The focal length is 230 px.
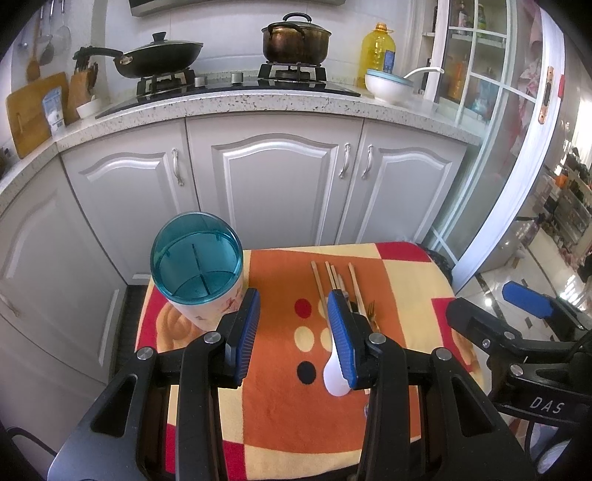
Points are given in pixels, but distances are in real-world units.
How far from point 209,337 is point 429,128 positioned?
2.319 ft

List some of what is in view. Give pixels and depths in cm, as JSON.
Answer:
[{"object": "utensil holder", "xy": [196, 259], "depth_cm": 29.3}, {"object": "white ladle spoon", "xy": [333, 377], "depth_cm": 25.8}]

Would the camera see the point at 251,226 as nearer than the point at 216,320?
No

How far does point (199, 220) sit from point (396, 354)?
292 millimetres

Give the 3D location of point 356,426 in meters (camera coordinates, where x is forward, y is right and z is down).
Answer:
(0.226, 0.086, 0.251)

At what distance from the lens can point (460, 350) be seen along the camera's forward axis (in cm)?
29.8

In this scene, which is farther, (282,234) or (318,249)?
(282,234)

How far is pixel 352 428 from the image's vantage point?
224 millimetres

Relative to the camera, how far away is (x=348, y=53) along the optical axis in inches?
30.11

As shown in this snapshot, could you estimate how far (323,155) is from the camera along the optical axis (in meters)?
0.576

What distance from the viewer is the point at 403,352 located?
68mm

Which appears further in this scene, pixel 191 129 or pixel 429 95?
pixel 429 95

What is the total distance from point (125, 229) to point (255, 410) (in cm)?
69.3

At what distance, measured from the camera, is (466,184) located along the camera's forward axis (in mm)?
675

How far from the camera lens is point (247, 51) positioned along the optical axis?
2.379ft

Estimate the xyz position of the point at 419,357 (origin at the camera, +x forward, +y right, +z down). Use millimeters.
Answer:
(69, 48, 44)

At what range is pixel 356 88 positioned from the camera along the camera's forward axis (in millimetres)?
710

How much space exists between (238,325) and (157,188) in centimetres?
61.5
